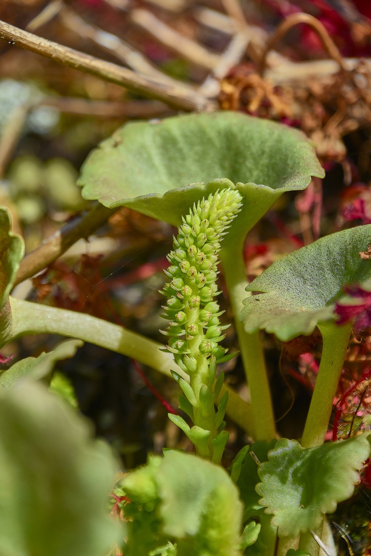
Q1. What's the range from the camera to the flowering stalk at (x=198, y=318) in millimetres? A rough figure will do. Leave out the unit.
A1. 138

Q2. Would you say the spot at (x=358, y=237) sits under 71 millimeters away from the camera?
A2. No.

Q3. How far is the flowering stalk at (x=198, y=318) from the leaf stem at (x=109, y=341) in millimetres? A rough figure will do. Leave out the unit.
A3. 25

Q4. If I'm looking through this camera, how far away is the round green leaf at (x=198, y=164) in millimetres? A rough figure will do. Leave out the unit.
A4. 174

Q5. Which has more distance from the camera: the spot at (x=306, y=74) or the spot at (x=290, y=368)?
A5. spot at (x=306, y=74)

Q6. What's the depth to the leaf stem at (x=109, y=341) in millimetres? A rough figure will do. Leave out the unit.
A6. 155

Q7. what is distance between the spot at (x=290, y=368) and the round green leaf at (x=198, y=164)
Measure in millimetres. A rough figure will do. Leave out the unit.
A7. 49

